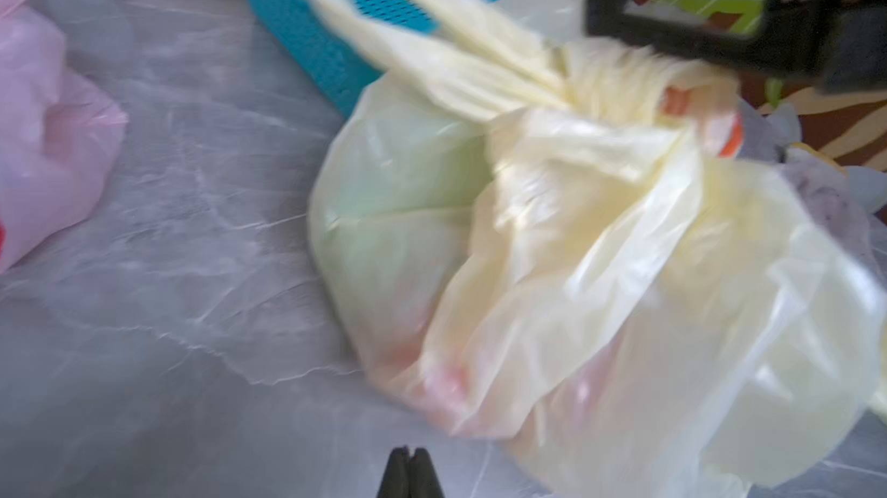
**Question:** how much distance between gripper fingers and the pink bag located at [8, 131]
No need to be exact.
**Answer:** 231 mm

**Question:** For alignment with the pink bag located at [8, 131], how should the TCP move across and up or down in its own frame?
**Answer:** left: 188 mm, then up: 64 mm

